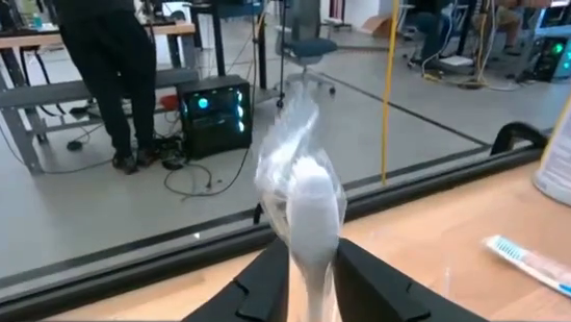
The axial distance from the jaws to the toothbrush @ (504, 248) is 20.1 centimeters.
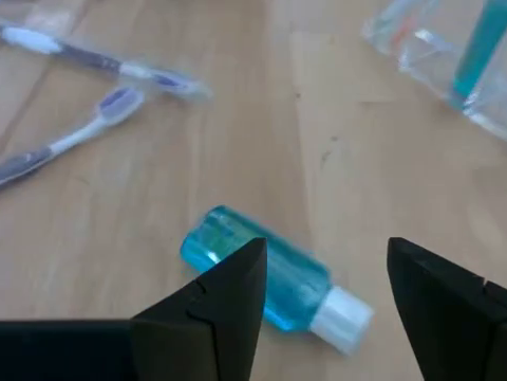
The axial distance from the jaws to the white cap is 1.8 centimeters.
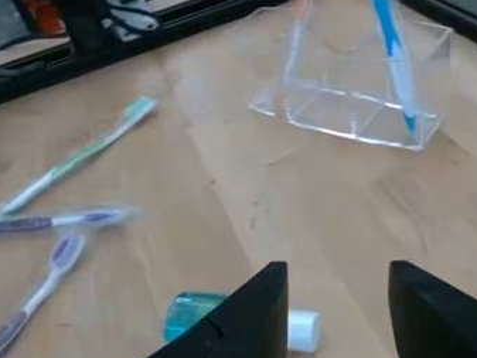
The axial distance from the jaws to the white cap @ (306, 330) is 11.4 centimeters.
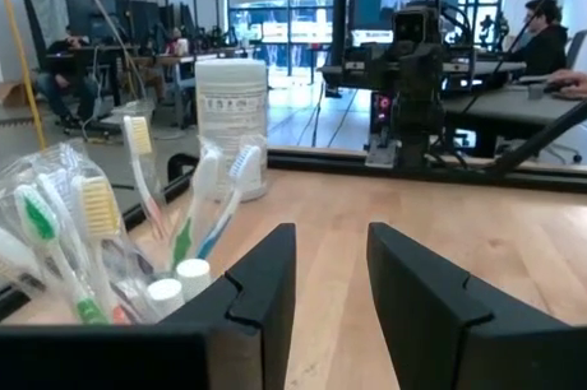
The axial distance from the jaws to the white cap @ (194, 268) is 14.1 centimeters.
